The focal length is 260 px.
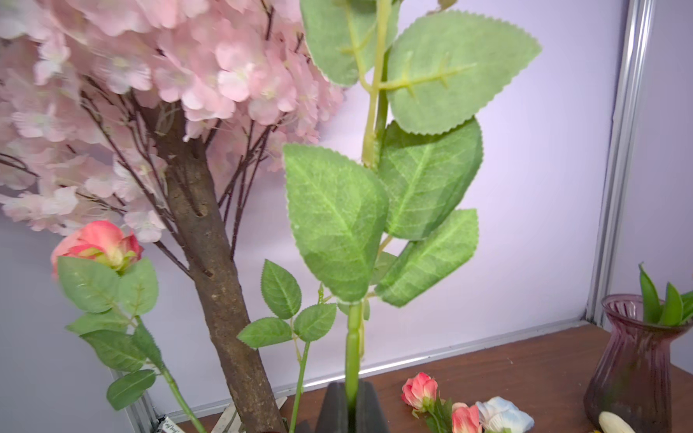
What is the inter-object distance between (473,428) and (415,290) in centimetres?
47.6

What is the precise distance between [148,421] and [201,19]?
28.76 inches

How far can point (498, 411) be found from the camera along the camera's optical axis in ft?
1.393

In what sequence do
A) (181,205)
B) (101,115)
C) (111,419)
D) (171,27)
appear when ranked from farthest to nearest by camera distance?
1. (111,419)
2. (181,205)
3. (101,115)
4. (171,27)

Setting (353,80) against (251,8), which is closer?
(353,80)

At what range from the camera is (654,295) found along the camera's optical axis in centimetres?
38.6

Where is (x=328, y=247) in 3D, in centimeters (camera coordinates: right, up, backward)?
(-0.6, -0.9, -7.9)

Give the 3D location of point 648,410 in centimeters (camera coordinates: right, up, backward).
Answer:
(47.1, -28.1, -37.8)

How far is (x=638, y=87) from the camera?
0.620m

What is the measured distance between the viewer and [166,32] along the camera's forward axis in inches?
7.51

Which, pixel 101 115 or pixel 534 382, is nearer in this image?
pixel 101 115

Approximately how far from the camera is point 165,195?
295 mm

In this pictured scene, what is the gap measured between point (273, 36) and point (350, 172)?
0.192m

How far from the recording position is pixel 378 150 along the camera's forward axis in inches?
3.62

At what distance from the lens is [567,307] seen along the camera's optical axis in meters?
0.719

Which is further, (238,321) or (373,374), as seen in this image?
(373,374)

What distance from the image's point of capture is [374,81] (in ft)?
0.286

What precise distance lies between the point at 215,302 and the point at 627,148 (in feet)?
3.110

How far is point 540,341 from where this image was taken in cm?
65.1

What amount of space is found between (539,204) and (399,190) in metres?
0.744

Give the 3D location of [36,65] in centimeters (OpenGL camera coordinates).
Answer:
(-19.8, 9.0, -17.8)

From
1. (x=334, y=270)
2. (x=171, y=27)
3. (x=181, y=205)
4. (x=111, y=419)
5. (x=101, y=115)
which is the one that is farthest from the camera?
(x=111, y=419)

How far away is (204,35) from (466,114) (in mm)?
201
